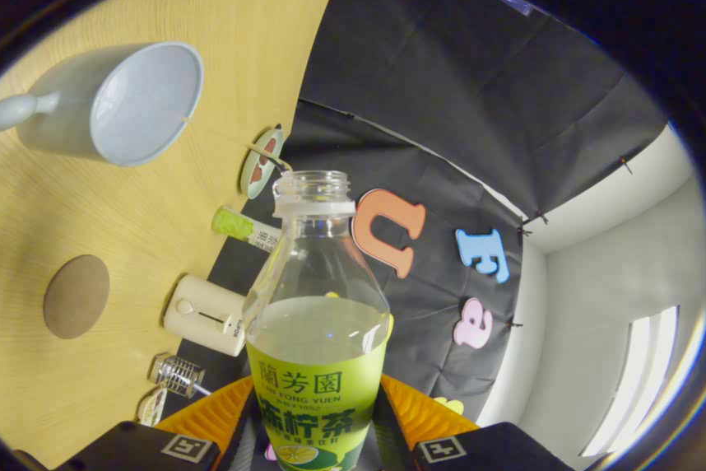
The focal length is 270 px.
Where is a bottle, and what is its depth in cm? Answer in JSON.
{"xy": [318, 322], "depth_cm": 9.3}
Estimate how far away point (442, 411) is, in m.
0.090
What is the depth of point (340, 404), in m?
0.096
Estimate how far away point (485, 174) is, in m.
0.985
